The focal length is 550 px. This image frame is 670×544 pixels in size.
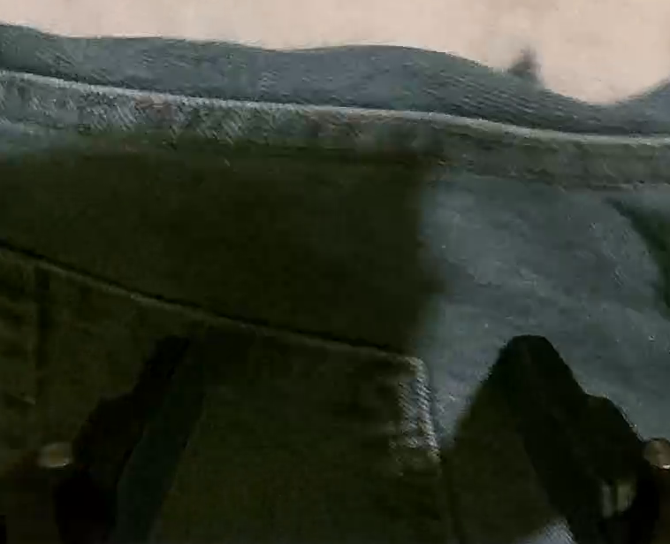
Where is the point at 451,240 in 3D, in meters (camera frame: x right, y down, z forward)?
(0.022, -0.006, 0.103)

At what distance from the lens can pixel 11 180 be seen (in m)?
0.11

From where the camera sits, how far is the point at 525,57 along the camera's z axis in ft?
0.33

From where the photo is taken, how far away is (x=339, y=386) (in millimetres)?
111

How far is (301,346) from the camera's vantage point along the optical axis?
11.1 cm

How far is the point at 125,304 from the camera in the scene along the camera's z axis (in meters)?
0.12

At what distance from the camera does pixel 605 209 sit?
96mm

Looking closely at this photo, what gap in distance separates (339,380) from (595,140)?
0.231 feet

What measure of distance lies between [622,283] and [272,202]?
7.3 cm

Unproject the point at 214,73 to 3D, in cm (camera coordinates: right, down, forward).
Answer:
(-2.5, -4.0, 10.3)

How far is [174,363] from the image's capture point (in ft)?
0.33

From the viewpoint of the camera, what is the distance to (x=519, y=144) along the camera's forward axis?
0.10 meters

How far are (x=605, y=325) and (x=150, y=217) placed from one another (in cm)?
9.8

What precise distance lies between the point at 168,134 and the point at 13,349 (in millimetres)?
71

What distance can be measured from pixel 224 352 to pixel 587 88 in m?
0.09

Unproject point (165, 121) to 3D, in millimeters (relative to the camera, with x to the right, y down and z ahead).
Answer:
(-35, -30, 105)

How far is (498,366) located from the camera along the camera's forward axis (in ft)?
0.35

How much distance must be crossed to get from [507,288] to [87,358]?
9.6 centimetres
